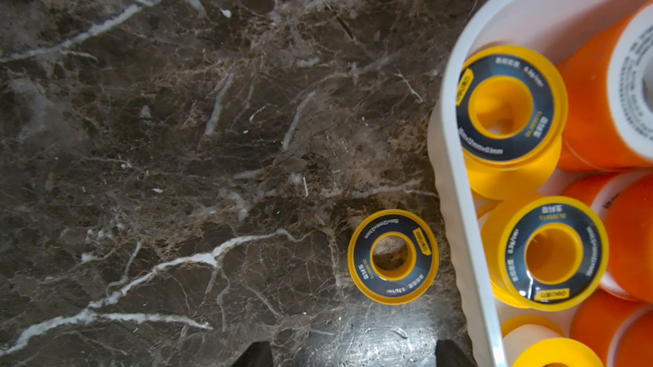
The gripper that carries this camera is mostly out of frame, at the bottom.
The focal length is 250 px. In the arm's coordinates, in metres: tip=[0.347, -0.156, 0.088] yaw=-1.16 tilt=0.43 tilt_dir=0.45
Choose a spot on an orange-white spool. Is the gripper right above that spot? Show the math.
Orange-white spool: pixel (641, 248)
Where the gripper would land: (353, 285)
Gap right in the picture ≈ 0.141 m
Gap up in the picture ≈ 0.033 m
Picture right, in the arm's axes = (cos(yaw), sin(yaw)) = (cos(-1.16), sin(-1.16)) = (0.399, -0.917)
Picture up, in the arm's axes = (-sin(yaw), cos(yaw)) = (0.917, 0.399)
Move = gap right × picture right + gap up × picture up = 0.141 × (0.399, -0.917) + 0.033 × (0.917, 0.399) = (0.087, -0.116) m
Target = tip + move = (0.347, -0.156) + (0.087, -0.116) = (0.434, -0.272) m
Distance to move = √(0.087² + (-0.116)²) = 0.145 m
Lined up (within 0.02 m)? 0.145 ≥ 0.02, so no
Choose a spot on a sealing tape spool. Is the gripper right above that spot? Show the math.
Sealing tape spool: pixel (395, 287)
Where the gripper would land: (353, 285)
Gap right in the picture ≈ 0.027 m
Gap up in the picture ≈ 0.005 m
Picture right, in the arm's axes = (cos(yaw), sin(yaw)) = (cos(-1.16), sin(-1.16)) = (0.399, -0.917)
Picture up, in the arm's axes = (-sin(yaw), cos(yaw)) = (0.917, 0.399)
Move = gap right × picture right + gap up × picture up = 0.027 × (0.399, -0.917) + 0.005 × (0.917, 0.399) = (0.015, -0.023) m
Target = tip + move = (0.347, -0.156) + (0.015, -0.023) = (0.362, -0.179) m
Distance to move = √(0.015² + (-0.023)²) = 0.027 m
Lined up (within 0.02 m)? 0.027 ≥ 0.02, so no
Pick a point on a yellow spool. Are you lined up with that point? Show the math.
Yellow spool: pixel (545, 237)
Where the gripper would land: (353, 285)
Gap right in the picture ≈ 0.105 m
Gap up in the picture ≈ 0.036 m
Picture right, in the arm's axes = (cos(yaw), sin(yaw)) = (cos(-1.16), sin(-1.16)) = (0.399, -0.917)
Picture up, in the arm's axes = (-sin(yaw), cos(yaw)) = (0.917, 0.399)
Move = gap right × picture right + gap up × picture up = 0.105 × (0.399, -0.917) + 0.036 × (0.917, 0.399) = (0.075, -0.082) m
Target = tip + move = (0.347, -0.156) + (0.075, -0.082) = (0.422, -0.238) m
Distance to move = √(0.075² + (-0.082)²) = 0.111 m
Lined up (within 0.02 m)? 0.111 ≥ 0.02, so no
